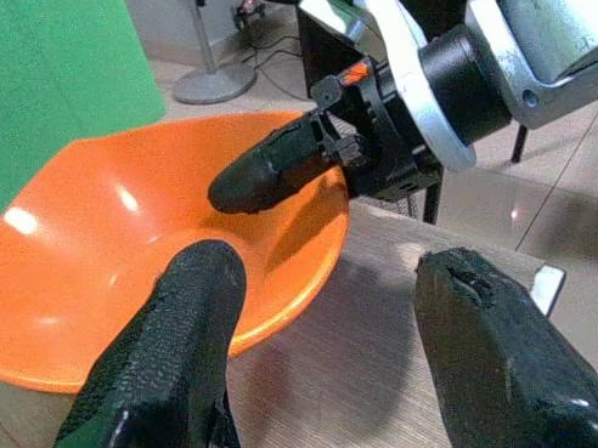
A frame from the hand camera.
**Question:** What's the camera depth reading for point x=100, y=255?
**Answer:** roughly 30.0 centimetres

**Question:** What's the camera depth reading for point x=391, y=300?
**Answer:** roughly 26.3 centimetres

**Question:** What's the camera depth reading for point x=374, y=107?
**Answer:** roughly 20.3 centimetres

